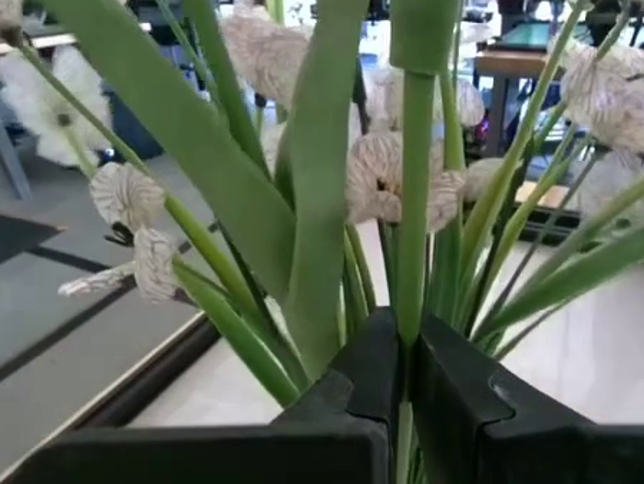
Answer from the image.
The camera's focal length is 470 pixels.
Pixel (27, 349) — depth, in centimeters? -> Approximately 169.5 cm.
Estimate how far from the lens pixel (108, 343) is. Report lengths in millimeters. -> I'd say 1685 mm.
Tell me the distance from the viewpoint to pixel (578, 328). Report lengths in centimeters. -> Looks like 39.5 cm.
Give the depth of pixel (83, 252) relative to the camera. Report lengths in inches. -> 89.0 in, roughly.
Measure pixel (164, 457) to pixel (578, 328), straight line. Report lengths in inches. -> Approximately 17.2 in.
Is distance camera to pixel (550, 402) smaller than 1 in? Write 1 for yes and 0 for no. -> 0
